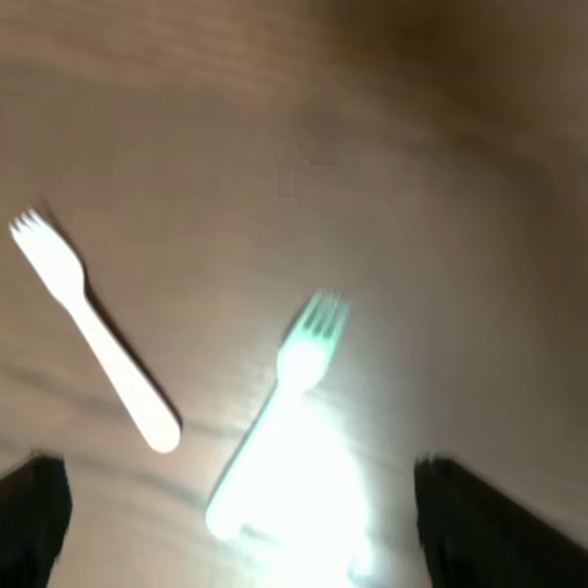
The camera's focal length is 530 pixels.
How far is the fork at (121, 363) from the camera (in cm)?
32.5
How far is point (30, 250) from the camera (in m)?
0.32
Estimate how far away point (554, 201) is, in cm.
26.8
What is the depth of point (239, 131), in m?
0.29
